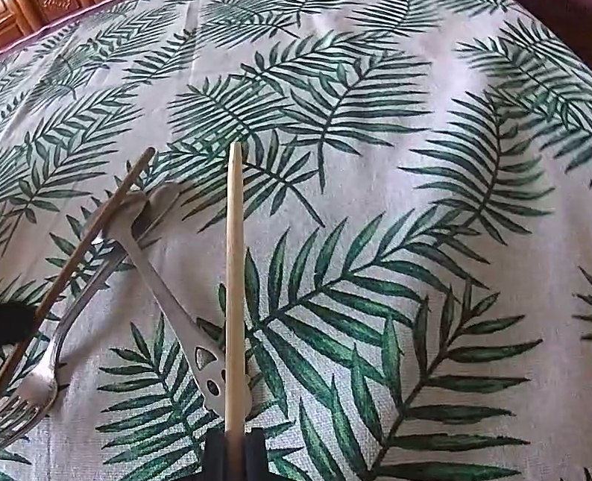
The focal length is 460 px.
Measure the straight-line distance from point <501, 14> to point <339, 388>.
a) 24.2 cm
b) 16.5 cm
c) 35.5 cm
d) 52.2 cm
c)

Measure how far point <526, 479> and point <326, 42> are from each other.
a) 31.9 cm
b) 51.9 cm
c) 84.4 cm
a)

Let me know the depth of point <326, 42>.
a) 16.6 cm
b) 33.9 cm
b)

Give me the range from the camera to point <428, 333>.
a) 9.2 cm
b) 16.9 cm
b)

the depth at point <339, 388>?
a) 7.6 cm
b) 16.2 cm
b)

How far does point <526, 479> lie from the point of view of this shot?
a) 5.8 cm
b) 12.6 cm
b)

